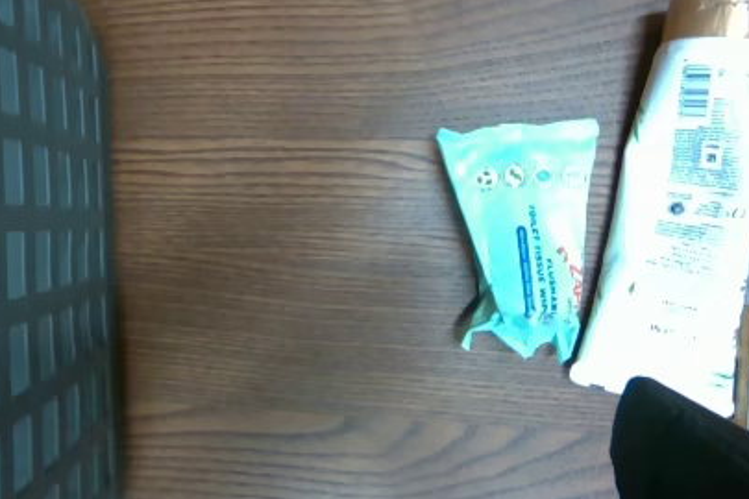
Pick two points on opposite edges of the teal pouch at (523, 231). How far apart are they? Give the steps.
Actual size: about 12.3 cm
Edge pixels: (517, 124), (530, 356)
Apparent size = sqrt((530 - 517)^2 + (356 - 124)^2) = 232 px
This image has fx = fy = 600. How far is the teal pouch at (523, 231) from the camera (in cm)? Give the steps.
Distance from the camera = focal length * actual size / apparent size = 600 * 12.3 / 232 = 31.8 cm
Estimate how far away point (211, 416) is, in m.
0.366
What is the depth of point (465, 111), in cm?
34.8
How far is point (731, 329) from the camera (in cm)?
29.8
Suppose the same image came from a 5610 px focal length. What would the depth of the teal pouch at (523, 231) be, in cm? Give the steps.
Distance from the camera = focal length * actual size / apparent size = 5610 * 12.3 / 232 = 297.4 cm
